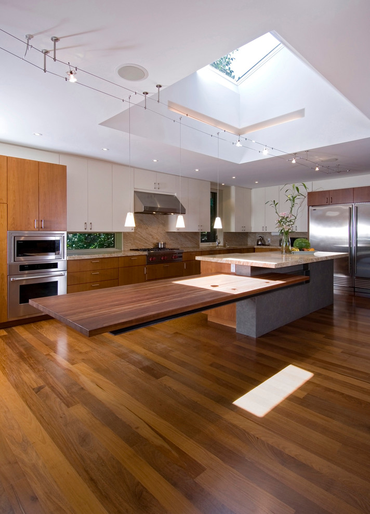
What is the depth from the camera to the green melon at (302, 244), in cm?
484.4
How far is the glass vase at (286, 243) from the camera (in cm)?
459.8
